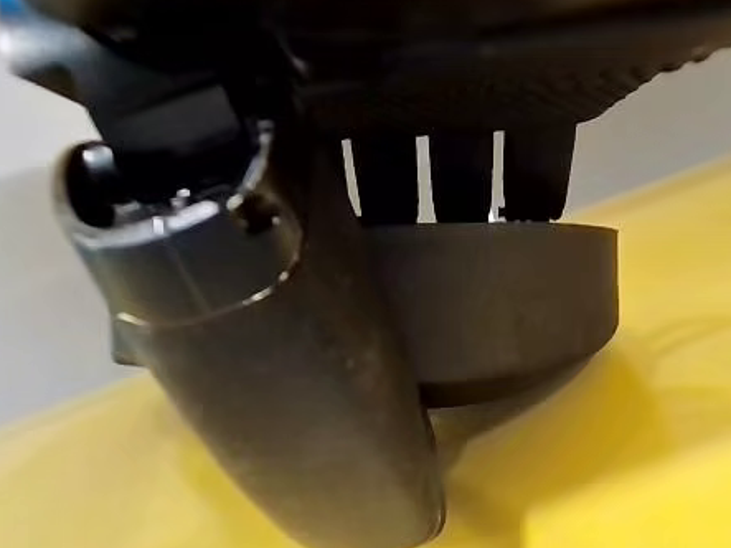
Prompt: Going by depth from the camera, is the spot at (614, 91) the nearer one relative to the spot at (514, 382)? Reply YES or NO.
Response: YES.

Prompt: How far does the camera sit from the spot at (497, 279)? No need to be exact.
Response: Seen from the camera, the spot at (497, 279) lies at a depth of 3 inches.

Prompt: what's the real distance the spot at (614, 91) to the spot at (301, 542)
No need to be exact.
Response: Straight-line distance, the spot at (614, 91) to the spot at (301, 542): 3 inches.

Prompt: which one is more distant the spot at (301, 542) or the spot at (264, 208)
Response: Out of the spot at (301, 542) and the spot at (264, 208), the one further from the camera is the spot at (301, 542).

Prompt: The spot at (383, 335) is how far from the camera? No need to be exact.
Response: The distance from the camera to the spot at (383, 335) is 3 inches.

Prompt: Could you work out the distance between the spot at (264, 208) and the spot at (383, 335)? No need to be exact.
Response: The vector from the spot at (264, 208) to the spot at (383, 335) has a length of 1 inch.

